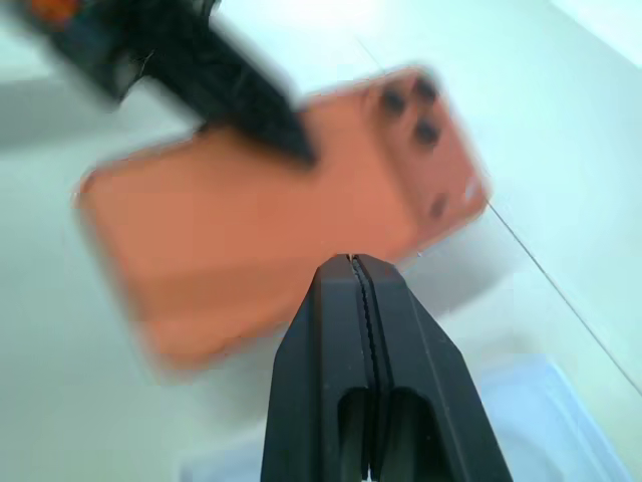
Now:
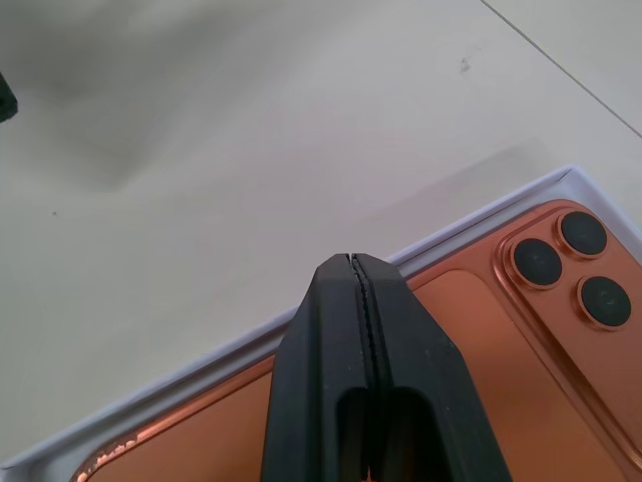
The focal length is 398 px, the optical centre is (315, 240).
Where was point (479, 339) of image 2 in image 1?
out of view
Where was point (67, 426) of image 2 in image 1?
out of view
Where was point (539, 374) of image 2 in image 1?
out of view
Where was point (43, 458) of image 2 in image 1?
out of view
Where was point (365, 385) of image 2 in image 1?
on the gripper
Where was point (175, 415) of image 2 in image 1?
out of view
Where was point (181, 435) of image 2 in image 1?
out of view
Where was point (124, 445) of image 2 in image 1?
out of view
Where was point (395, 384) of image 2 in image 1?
on the gripper
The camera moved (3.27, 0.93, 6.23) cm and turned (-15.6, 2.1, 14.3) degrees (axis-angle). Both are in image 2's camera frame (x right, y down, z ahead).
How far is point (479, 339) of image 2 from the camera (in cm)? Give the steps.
In image 1: out of view, so can't triangulate
Depth ≈ 10.5 cm
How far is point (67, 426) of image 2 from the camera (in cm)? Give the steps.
In image 1: out of view, so can't triangulate
Depth ≈ 9.9 cm
